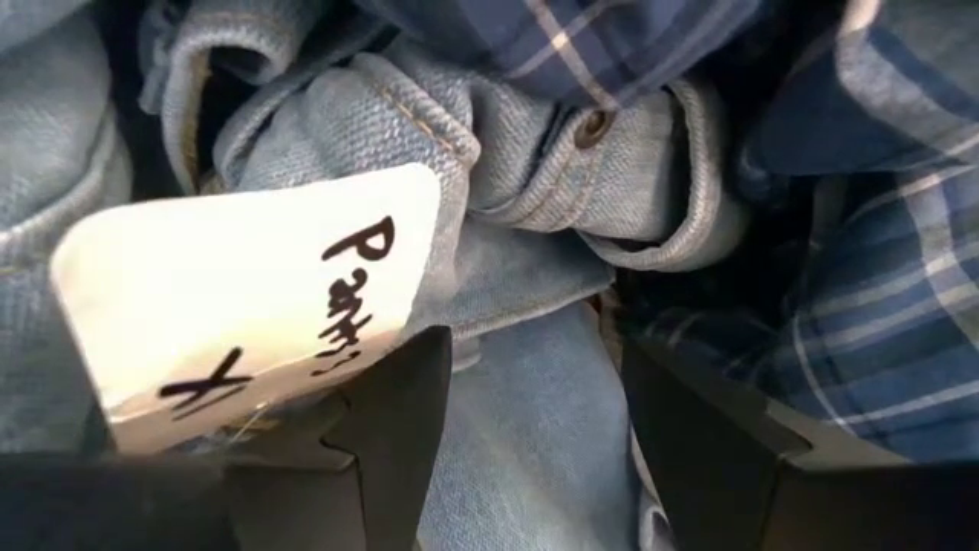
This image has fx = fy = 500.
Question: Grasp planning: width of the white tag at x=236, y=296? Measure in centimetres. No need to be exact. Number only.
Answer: 4

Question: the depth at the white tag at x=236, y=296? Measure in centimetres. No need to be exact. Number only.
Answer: 5

